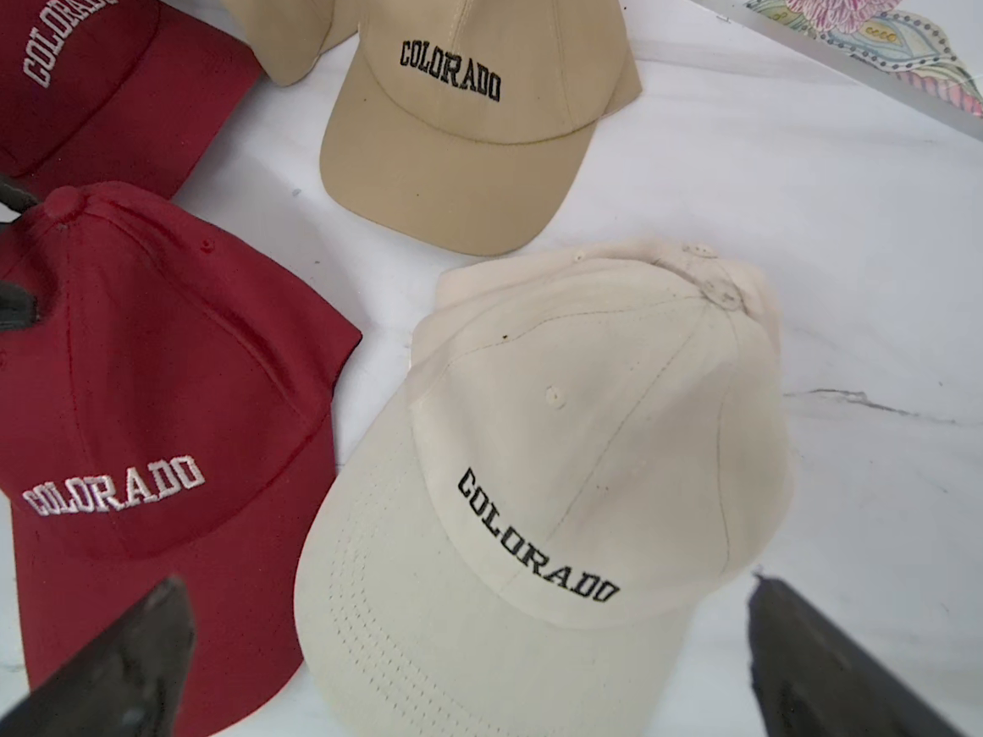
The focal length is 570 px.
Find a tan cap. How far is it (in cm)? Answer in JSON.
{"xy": [494, 57], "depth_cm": 34.3}
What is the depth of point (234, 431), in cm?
28.4
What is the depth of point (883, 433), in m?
0.320
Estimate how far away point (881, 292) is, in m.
0.352
